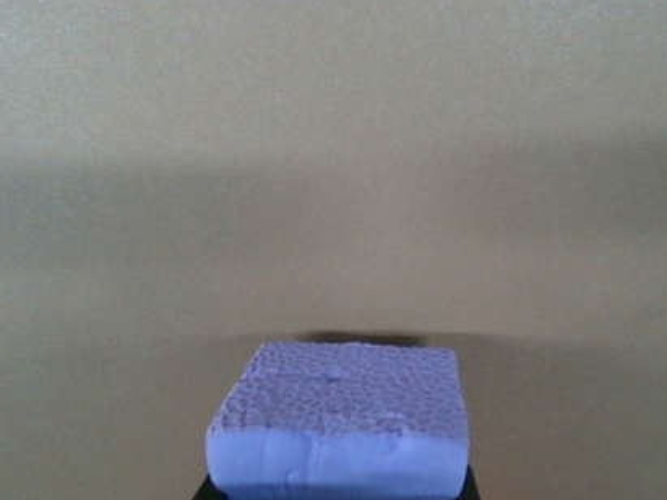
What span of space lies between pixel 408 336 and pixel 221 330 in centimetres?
6.0

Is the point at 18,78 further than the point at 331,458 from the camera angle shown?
Yes

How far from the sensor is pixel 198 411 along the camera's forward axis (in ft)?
0.693

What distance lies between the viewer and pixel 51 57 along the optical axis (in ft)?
0.614

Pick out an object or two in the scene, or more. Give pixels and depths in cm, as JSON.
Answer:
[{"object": "purple block", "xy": [336, 406], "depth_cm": 14.6}]

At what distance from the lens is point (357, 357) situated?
0.563 ft

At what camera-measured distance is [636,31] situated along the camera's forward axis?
0.569 feet

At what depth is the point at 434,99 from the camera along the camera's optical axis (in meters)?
0.182

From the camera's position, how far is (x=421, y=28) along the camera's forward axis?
0.584 ft

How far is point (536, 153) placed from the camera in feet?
0.603

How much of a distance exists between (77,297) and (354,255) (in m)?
0.089

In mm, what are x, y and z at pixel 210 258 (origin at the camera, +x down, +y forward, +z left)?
(3, 198, 38)

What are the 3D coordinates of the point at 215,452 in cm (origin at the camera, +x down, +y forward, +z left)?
(4.4, 13.7, 2.6)

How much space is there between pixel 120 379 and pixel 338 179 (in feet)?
0.320

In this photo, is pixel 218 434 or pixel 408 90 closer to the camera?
pixel 218 434

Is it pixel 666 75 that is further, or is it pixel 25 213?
pixel 25 213

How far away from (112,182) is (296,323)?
0.229 ft

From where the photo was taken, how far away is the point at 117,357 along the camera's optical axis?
0.684 ft
